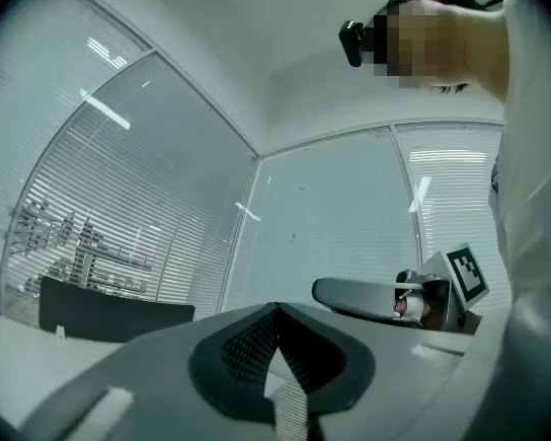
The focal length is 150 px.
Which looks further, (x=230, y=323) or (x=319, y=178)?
(x=319, y=178)

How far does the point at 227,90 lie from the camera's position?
43.03 inches

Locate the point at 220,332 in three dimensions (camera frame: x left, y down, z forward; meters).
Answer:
(0.028, 0.056, 0.064)

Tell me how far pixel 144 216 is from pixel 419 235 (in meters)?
1.36

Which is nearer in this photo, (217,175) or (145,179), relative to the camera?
(145,179)

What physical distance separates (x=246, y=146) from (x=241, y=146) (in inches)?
2.62

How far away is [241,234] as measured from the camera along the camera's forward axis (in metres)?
1.17

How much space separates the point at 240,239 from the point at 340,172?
0.86m

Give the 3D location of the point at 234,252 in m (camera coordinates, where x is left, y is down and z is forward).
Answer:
(0.310, 0.243, 1.113)

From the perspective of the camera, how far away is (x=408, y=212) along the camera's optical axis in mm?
636

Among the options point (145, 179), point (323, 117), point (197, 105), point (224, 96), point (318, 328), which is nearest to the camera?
point (318, 328)

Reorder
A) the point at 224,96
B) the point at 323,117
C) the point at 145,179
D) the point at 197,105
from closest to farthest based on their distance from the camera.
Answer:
the point at 145,179 < the point at 197,105 < the point at 224,96 < the point at 323,117

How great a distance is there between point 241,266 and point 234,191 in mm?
582

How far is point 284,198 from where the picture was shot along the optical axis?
110.4 cm

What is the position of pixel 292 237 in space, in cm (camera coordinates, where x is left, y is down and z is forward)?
(-10.3, 10.6, 93.2)

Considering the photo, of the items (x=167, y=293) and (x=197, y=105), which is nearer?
(x=167, y=293)

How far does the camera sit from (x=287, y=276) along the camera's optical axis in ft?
2.76

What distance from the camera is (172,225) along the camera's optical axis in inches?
30.10

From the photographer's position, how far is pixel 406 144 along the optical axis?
0.75 m

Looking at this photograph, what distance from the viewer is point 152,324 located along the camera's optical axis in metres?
0.55

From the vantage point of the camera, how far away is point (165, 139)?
72.0cm

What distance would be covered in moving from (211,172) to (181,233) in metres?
0.46

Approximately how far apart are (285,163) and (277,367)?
1416mm
